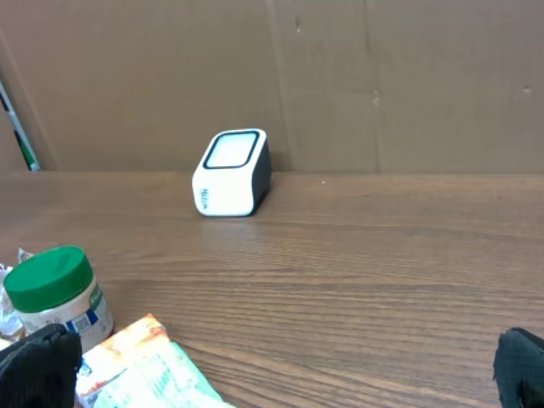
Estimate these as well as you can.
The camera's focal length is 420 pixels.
Depth reading at point (x=282, y=52), in millimeters?
618 mm.

How far is point (x=401, y=9) beyond point (x=278, y=359) as seen from the camera, in millimeters?
172 mm.

quick q: point (x=25, y=322) under 570 mm from the cam? Reply YES or NO.
YES.

Let me know the depth of point (x=495, y=111). Give it in millimeters.
523 mm.

How much is the distance from point (x=107, y=11) to point (x=495, y=111), in millimeters?
648 mm.

farther from camera: point (x=217, y=322) than point (x=107, y=11)? Reply YES or NO.
NO.

